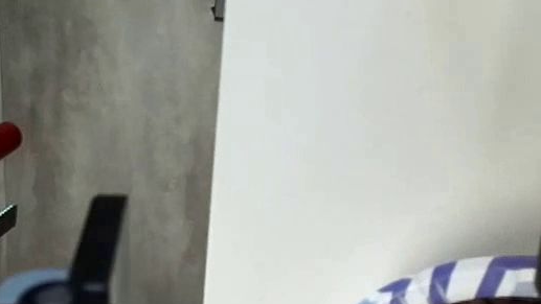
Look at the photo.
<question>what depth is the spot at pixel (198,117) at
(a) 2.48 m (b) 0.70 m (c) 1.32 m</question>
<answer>(c) 1.32 m</answer>
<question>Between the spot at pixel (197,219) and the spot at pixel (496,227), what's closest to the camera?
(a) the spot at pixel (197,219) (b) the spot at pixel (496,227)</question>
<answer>(b) the spot at pixel (496,227)</answer>
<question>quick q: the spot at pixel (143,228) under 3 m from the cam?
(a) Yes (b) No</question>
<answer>(a) Yes</answer>
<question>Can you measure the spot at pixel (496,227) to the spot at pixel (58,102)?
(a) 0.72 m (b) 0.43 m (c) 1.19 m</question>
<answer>(c) 1.19 m</answer>
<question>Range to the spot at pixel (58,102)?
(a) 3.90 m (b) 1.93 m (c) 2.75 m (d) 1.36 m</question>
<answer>(d) 1.36 m</answer>
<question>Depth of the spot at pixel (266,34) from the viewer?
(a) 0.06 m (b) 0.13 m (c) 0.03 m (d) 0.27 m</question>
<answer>(d) 0.27 m</answer>
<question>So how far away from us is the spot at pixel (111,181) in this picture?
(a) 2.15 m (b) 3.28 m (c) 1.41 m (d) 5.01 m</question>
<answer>(c) 1.41 m</answer>
